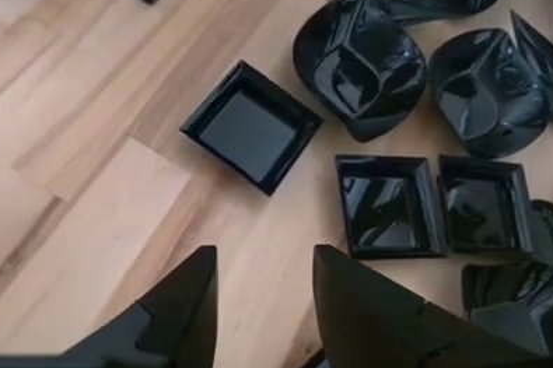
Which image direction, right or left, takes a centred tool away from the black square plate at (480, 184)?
left
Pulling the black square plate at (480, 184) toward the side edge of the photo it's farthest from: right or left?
left
